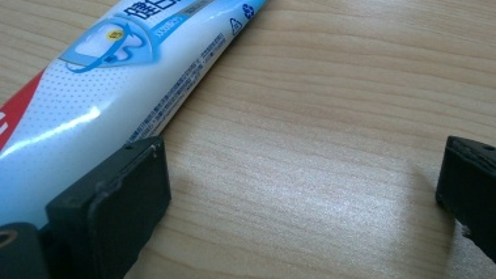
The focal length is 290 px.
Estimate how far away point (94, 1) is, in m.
0.14
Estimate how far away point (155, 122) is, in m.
0.10
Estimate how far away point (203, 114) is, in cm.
11.5
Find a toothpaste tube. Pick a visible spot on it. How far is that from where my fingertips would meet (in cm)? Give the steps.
Where the fingertips would meet: pixel (299, 147), depth ≈ 11.2 cm
Toothpaste tube: pixel (102, 100), depth ≈ 8.5 cm
Ahead = object depth − fingertip depth = 8.5 − 11.2 = -2.7 cm
Right of the fingertips ≈ -6.1 cm
Down from the fingertips ≈ -1.6 cm
Total distance = √(ahead² + right² + down²) = √((-2.7)² + (-6.1)² + (-1.6)²) = 6.9 cm
